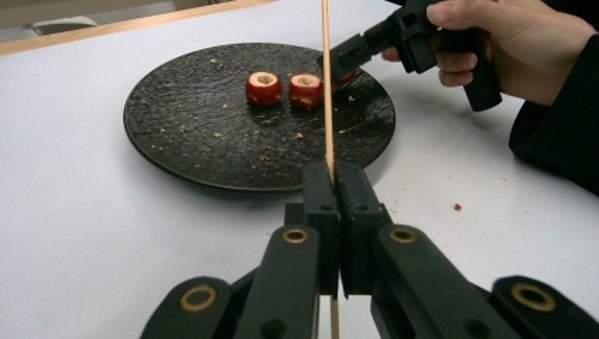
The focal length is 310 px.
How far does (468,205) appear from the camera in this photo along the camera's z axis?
0.210 m

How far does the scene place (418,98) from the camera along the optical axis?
31.0cm

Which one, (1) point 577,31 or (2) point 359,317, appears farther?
(1) point 577,31

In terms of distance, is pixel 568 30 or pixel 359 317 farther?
pixel 568 30

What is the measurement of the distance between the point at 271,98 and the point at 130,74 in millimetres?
156

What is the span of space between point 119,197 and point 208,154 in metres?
0.061

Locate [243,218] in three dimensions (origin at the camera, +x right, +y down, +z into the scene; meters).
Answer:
(-0.035, 0.030, 0.189)

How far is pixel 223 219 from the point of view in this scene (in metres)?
0.187

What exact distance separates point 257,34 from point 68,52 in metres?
0.211

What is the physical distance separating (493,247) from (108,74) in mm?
357

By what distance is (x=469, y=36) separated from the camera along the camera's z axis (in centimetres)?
24.2

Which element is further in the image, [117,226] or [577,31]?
[577,31]

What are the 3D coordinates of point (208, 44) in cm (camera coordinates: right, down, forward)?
(-10.8, -14.9, 36.2)

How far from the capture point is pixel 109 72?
0.994ft

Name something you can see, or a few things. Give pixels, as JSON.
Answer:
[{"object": "single thin wooden skewer", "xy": [327, 85]}]

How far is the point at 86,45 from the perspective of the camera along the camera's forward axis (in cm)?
33.9

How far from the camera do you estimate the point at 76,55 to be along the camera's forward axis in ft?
1.056

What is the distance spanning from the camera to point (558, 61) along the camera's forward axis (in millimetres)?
209
